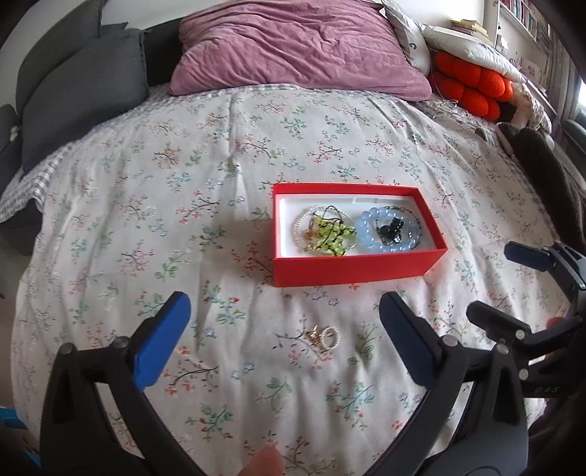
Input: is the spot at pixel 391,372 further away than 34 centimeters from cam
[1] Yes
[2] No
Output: 2
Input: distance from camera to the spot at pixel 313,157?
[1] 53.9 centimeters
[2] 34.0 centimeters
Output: 2
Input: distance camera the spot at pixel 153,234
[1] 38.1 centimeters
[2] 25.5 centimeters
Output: 2
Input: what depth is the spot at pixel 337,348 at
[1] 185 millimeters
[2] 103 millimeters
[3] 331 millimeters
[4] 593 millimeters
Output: 1
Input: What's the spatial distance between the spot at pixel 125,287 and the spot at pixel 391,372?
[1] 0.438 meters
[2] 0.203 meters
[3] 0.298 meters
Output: 3
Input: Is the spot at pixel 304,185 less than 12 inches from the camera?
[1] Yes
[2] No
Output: 1
